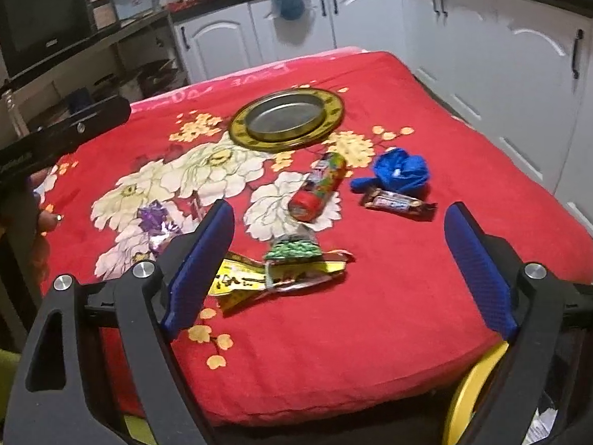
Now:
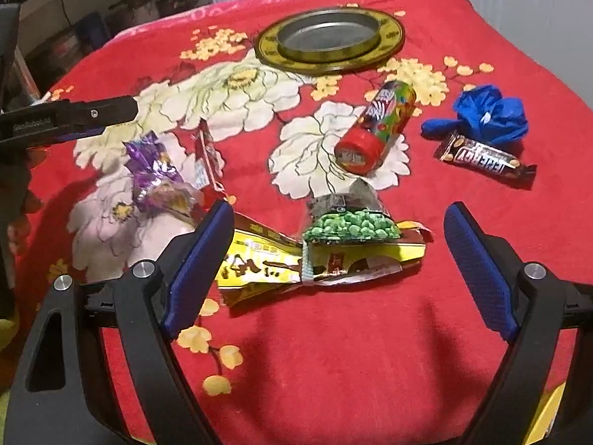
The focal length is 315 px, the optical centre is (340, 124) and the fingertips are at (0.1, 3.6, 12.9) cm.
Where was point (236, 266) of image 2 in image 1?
[225, 281]
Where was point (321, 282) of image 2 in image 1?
[279, 289]
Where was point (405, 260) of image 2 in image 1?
[330, 271]
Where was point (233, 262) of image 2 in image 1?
[223, 278]
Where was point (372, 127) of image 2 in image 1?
[312, 188]
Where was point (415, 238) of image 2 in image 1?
[336, 257]
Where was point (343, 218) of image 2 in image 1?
[286, 246]
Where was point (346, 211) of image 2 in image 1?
[288, 242]
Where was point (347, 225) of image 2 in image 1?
[288, 250]
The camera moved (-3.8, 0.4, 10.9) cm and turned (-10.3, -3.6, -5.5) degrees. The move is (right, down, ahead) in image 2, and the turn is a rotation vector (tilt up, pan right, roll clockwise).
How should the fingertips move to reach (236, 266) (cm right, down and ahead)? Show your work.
In image 1: (225, 281)
Lens distortion: too large to triangulate
Depth by eye ≈ 15.3 cm
Right of the camera ≈ -5.7 cm
Down from the camera ≈ 7.8 cm
Offset = (right, down, depth) - fingertips = (-5.7, 7.8, 15.3) - (0.1, 3.6, 12.9) = (-5.8, 4.2, 2.4) cm
Between the fingers? no
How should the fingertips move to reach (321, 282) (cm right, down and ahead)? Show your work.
In image 1: (279, 289)
Lens distortion: too large to triangulate
Depth by eye ≈ 16.0 cm
Right of the camera ≈ -1.0 cm
Down from the camera ≈ 8.9 cm
Offset = (right, down, depth) - fingertips = (-1.0, 8.9, 16.0) - (0.1, 3.6, 12.9) = (-1.1, 5.3, 3.1) cm
Between the fingers? no
